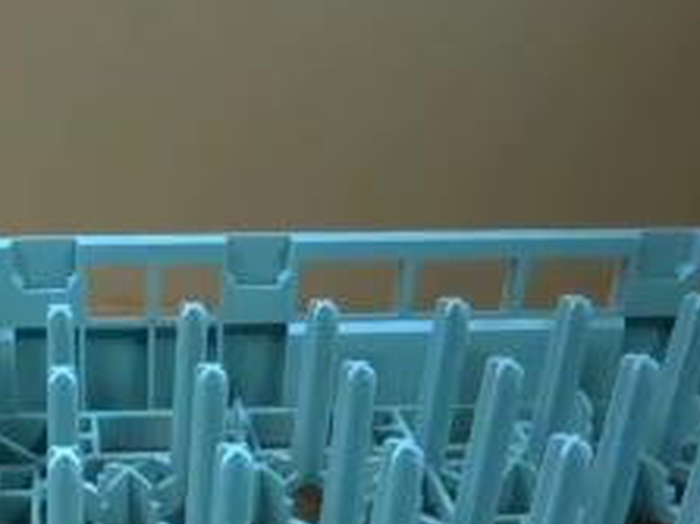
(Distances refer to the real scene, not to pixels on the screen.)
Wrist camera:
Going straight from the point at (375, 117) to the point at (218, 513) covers 33 cm.
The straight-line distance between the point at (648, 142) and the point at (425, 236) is 20 cm.
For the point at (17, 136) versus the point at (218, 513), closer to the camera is the point at (218, 513).
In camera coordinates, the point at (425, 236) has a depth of 49 cm.
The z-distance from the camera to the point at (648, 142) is 63 cm.
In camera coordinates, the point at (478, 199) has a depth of 63 cm.
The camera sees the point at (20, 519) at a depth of 40 cm.
